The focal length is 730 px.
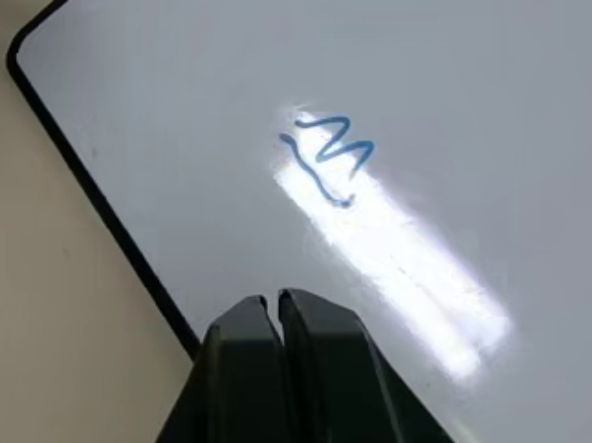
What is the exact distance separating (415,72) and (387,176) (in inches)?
1.23

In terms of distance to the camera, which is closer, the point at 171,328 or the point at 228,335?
the point at 228,335

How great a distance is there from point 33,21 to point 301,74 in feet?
0.349

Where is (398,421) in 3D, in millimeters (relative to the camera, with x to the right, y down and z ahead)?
(10, 19, 69)

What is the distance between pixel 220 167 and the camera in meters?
0.210

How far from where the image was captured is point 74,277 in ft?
0.676

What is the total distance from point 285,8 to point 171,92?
0.043 meters

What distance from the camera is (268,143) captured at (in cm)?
20.8

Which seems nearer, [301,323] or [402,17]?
[301,323]

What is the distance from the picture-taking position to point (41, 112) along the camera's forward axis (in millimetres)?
236

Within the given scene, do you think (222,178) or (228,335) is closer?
(228,335)

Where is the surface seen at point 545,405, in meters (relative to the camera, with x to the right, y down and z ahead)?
(0.055, 0.041, 0.166)

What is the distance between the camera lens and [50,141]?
231 millimetres

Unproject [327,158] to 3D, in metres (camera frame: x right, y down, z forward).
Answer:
(0.008, -0.017, 0.202)

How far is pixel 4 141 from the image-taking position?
9.14 inches

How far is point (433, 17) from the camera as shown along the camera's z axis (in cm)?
20.9

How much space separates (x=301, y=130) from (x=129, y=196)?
55 mm

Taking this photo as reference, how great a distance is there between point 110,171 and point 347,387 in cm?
16.5

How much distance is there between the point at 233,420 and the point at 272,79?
160 millimetres

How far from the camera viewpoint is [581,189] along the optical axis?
181 mm

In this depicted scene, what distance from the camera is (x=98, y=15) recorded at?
9.62 inches
